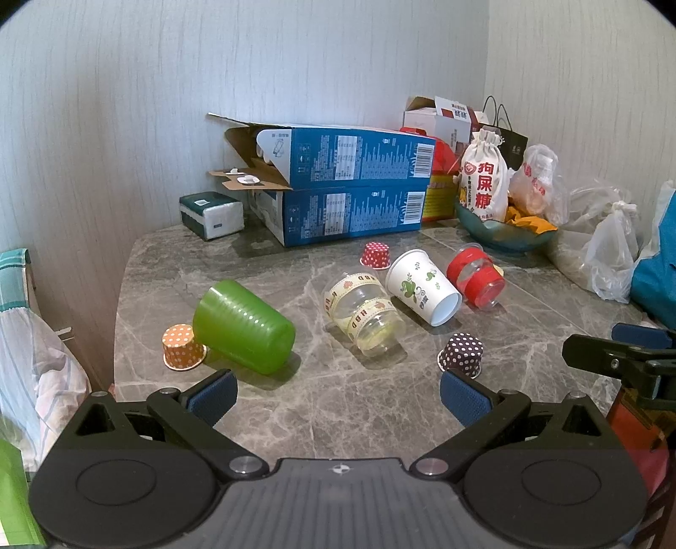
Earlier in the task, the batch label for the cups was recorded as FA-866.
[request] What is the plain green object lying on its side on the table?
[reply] It is a green cup.
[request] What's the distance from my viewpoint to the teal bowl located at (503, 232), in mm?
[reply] The picture puts the teal bowl located at (503, 232) at a depth of 536 mm.
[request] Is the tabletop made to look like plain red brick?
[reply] No, the tabletop has a grey, marble-like surface with pale veins.
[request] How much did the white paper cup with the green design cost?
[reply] The photo cannot show its price.
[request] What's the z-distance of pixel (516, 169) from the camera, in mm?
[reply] From the lens, pixel (516, 169) is about 885 mm away.
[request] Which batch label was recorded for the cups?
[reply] The label was FA-866.
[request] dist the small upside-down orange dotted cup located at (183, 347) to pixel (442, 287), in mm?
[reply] Going straight from the small upside-down orange dotted cup located at (183, 347) to pixel (442, 287) covers 284 mm.
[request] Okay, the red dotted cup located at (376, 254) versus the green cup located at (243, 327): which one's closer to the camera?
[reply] Of the two, the red dotted cup located at (376, 254) and the green cup located at (243, 327), the one nearest the camera is the green cup.
